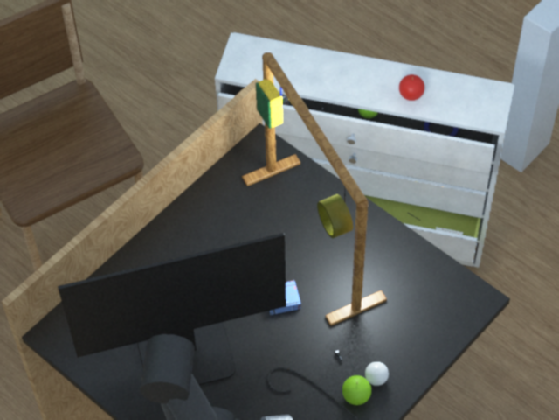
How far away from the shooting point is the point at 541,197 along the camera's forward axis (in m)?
4.80

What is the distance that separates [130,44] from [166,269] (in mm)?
2203

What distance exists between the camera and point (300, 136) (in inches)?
166.26

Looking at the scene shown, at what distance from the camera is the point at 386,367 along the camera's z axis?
3439 millimetres

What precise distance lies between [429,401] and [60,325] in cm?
133.6

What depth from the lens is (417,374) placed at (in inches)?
136.84

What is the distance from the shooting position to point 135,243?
369.9 cm

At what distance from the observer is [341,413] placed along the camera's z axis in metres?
3.42

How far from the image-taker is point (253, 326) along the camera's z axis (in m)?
3.56

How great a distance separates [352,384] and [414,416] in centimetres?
101.8

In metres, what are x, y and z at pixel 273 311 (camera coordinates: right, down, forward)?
(-0.014, 0.255, 3.565)

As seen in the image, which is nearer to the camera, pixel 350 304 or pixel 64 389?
pixel 350 304

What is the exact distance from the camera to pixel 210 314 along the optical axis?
3.37 m

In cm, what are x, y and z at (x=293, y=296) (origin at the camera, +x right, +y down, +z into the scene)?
(3.6, 21.6, 357.3)

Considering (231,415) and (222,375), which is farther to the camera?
(222,375)

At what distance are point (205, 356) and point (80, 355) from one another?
0.32 m
